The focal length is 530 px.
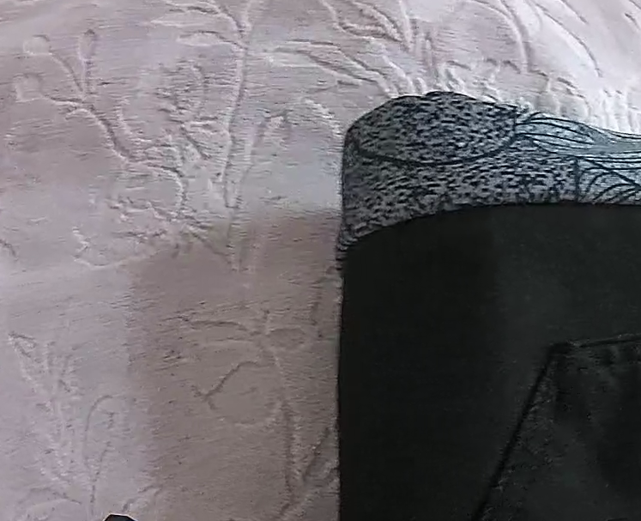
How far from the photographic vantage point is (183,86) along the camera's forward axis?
195mm

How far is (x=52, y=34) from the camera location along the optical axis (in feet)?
0.68

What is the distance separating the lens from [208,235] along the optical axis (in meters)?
0.17

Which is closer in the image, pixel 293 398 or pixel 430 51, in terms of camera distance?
pixel 293 398

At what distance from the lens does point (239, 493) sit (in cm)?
14.4

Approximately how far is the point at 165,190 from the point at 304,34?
8.7 centimetres

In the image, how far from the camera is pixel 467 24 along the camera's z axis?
0.21 meters

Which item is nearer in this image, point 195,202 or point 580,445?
point 580,445

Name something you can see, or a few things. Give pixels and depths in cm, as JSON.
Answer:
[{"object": "black pants", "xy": [619, 427], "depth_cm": 10.2}]

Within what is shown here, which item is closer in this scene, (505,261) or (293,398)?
(505,261)

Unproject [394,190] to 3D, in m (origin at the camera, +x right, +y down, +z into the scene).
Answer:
(0.018, -0.018, 0.134)

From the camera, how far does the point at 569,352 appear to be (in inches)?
4.21

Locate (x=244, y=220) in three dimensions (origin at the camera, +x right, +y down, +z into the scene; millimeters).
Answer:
(-25, -14, 175)

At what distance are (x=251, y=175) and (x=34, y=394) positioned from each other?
10.3 centimetres

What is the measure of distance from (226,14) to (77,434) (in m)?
0.17

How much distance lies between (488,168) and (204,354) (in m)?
0.10

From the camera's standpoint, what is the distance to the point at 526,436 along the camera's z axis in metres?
0.10

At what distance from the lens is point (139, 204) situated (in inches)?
6.94
